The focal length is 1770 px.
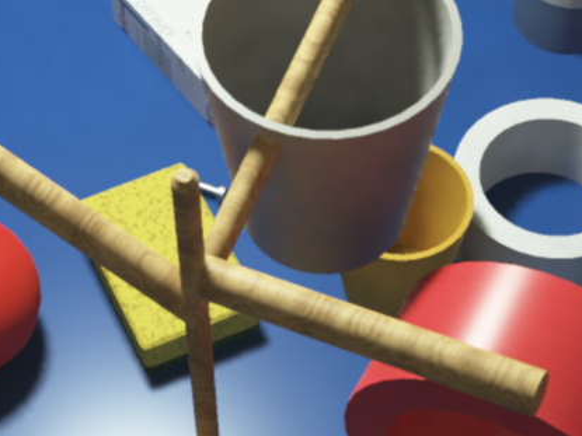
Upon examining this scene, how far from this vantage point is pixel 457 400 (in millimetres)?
539

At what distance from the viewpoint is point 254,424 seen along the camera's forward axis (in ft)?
2.916

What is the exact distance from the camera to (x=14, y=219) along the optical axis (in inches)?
37.86

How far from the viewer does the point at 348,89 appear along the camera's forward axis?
2.178 ft

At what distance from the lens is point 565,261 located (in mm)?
891

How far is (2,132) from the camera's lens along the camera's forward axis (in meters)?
0.996

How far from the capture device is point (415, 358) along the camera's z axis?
521mm

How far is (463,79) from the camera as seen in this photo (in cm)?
101.7

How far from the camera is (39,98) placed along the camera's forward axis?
3.313 feet
